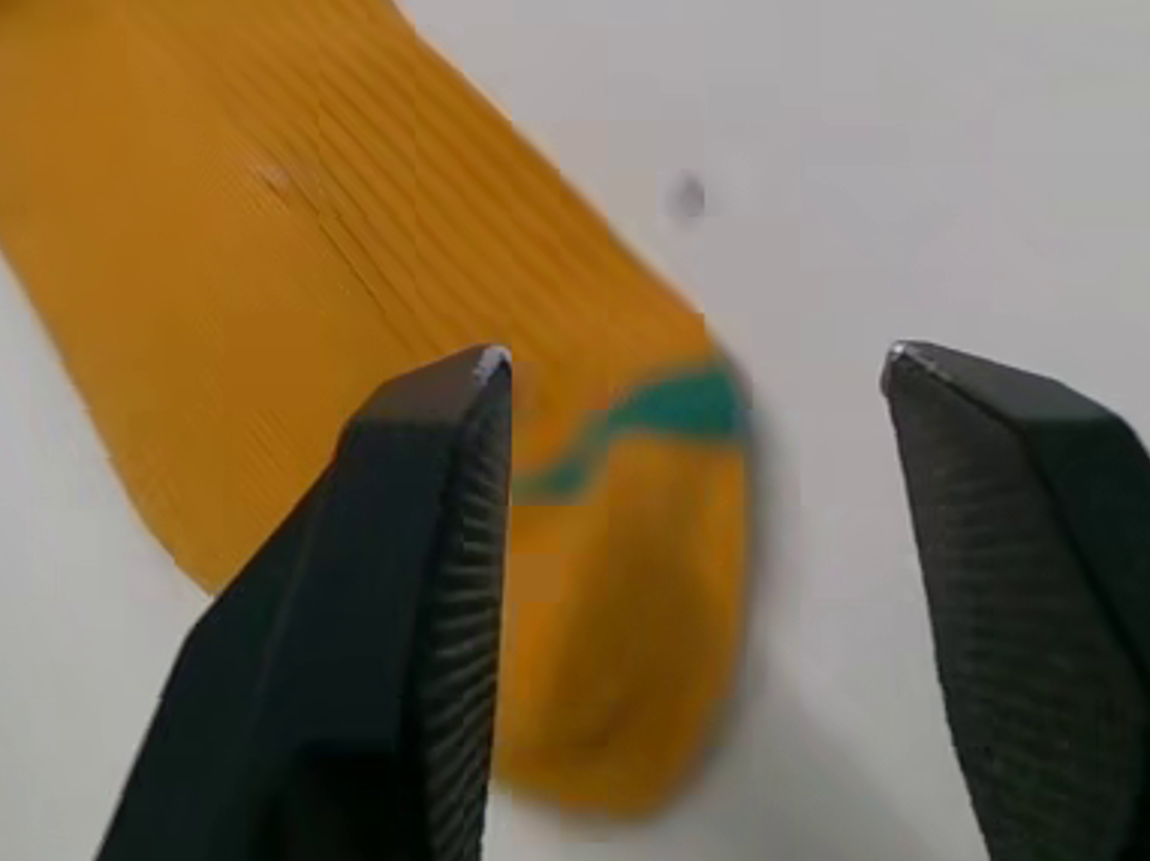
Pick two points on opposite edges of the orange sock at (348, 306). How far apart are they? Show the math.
Physical span ≈ 7.1 cm
Edges: (126, 482), (537, 157)
Span in pixels = √((537 − 126)² + (482 − 157)²) = 524 px
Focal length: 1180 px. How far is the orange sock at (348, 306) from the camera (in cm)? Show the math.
Distance from the camera = focal length × physical span / span in pixels = 1180 × 7.1 / 524 = 16.0 cm
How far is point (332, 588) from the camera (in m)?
0.064
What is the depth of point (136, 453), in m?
0.153
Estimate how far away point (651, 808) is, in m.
0.118
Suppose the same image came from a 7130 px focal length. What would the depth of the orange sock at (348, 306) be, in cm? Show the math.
Distance from the camera = focal length × physical span / span in pixels = 7130 × 7.1 / 524 = 96.6 cm
